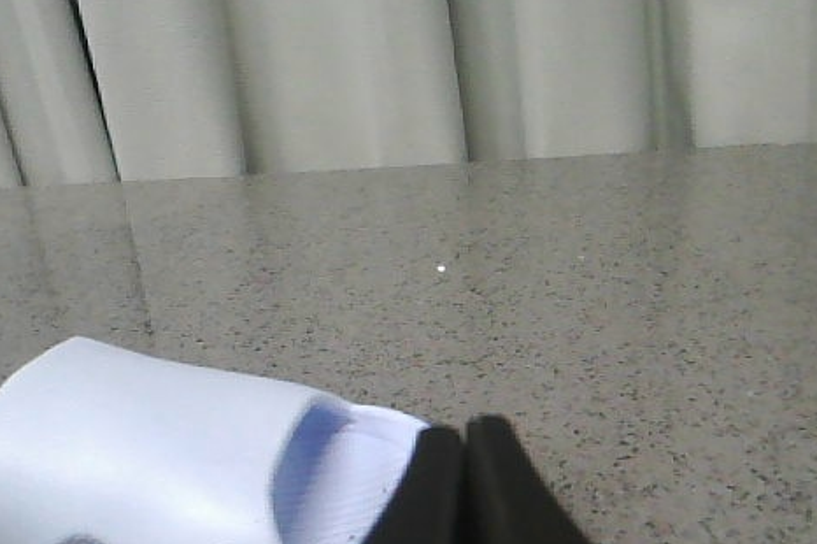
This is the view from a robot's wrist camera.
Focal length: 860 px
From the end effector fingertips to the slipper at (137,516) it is 122 mm.
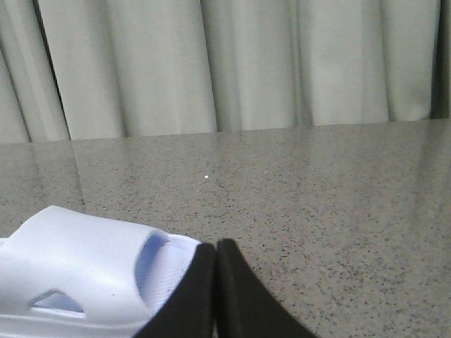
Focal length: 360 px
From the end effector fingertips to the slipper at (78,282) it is 122 mm.
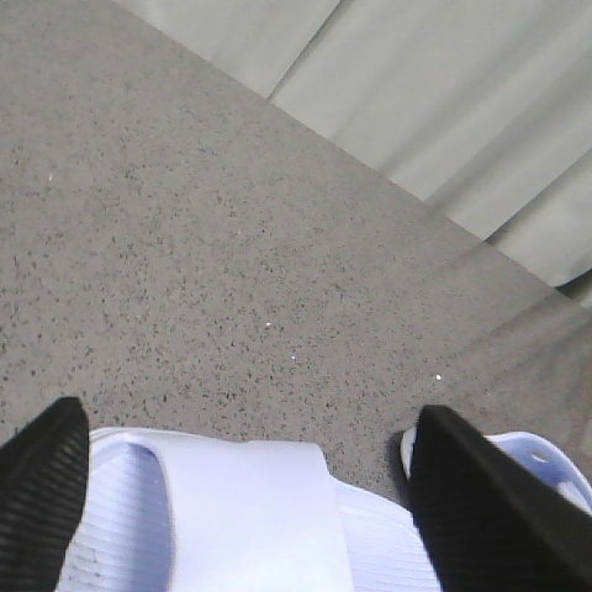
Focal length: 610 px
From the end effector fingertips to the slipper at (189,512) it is 128 mm.
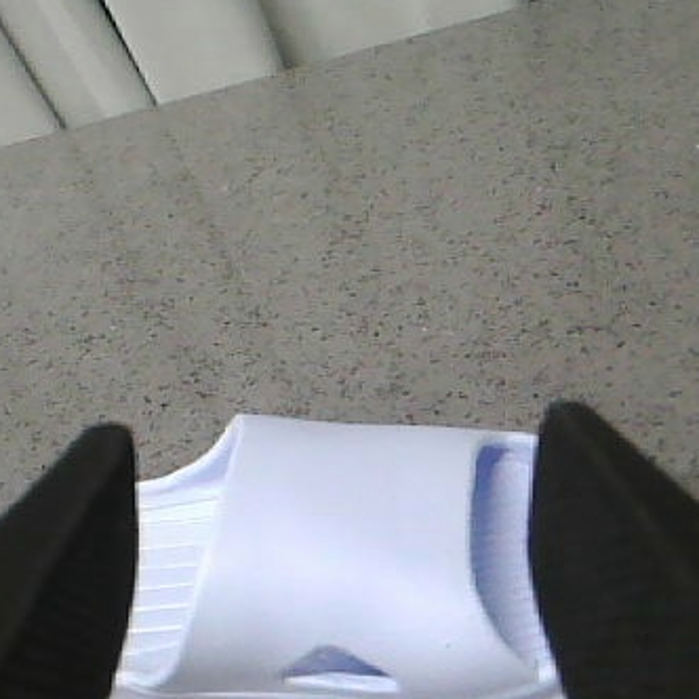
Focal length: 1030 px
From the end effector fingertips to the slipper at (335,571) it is 181 mm.
